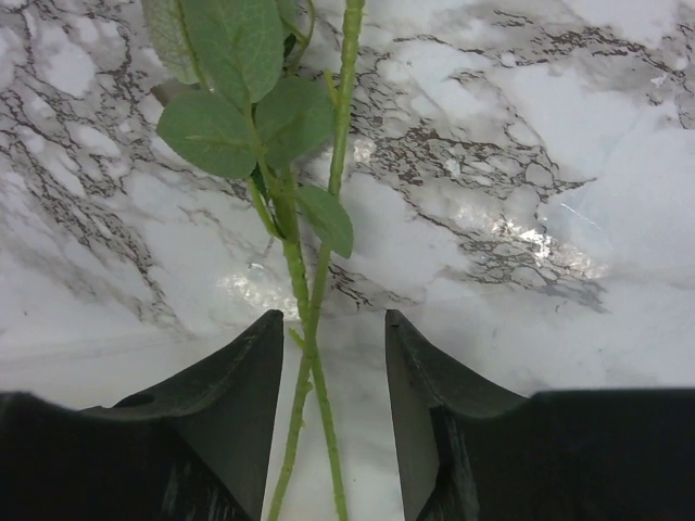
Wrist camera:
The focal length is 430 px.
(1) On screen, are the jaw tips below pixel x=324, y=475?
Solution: no
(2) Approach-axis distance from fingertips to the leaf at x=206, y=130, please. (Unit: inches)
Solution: about 1.9in
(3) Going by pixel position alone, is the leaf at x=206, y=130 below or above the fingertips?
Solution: above
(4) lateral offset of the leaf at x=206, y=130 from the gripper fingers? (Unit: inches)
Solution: 1.7in to the left
